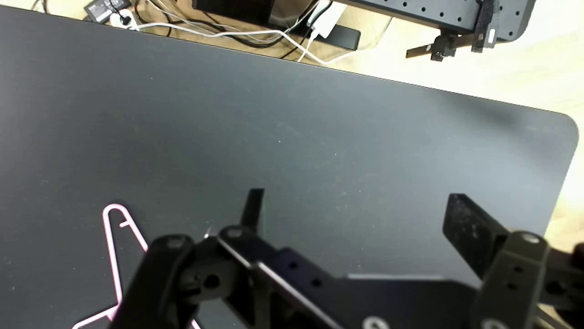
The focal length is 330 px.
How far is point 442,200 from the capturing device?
0.615 metres

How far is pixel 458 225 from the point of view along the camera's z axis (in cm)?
14.8

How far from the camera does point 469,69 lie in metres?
1.438

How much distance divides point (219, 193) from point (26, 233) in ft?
1.023

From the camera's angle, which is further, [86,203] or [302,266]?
[86,203]

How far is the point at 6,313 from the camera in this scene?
0.567 meters

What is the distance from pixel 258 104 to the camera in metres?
0.532

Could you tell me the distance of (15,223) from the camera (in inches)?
20.97

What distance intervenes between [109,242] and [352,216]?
0.414 metres

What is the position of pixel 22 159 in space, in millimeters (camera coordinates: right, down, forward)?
(-414, -11, 511)

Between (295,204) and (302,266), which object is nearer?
(302,266)

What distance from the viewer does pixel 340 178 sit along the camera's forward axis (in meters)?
0.580

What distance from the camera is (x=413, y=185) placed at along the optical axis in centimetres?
60.0

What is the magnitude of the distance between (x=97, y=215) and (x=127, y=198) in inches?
2.19

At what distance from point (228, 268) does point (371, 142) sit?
49.0 centimetres

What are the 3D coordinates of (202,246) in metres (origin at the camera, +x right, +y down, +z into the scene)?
(-0.032, 0.028, 0.118)

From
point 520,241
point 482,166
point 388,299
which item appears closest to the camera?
point 388,299
